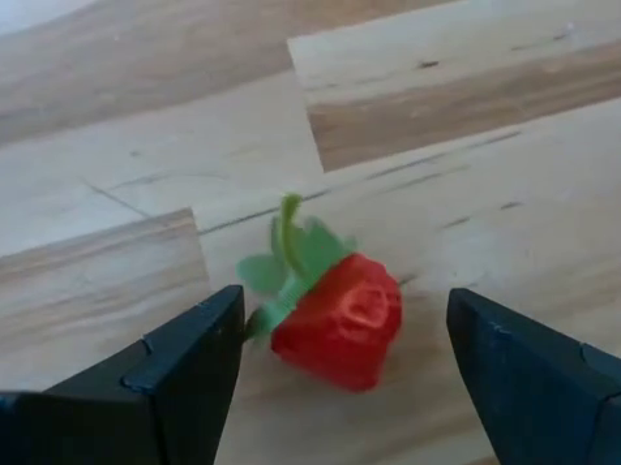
- Let me know the depth of the spot at pixel (31, 94). In mm, please.
- 123 mm
- In three-dimensional space, how far apart are the spot at pixel (102, 133) and the red strawberry @ (339, 318)? In mm, please.
- 88 mm
- what depth is the spot at pixel (102, 133) at
In mm, please.
- 122 mm
- Compute the depth of the red strawberry @ (339, 318) in camera coordinates. In mm, please.
- 90 mm
